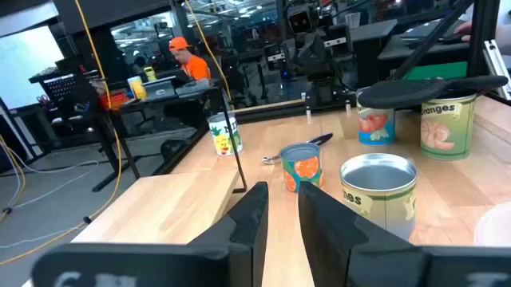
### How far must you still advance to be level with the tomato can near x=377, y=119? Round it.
36 centimetres

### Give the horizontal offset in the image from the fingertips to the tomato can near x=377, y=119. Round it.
right: 20 centimetres

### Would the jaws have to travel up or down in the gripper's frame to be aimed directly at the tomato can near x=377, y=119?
down

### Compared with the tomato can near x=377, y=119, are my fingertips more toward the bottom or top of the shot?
bottom

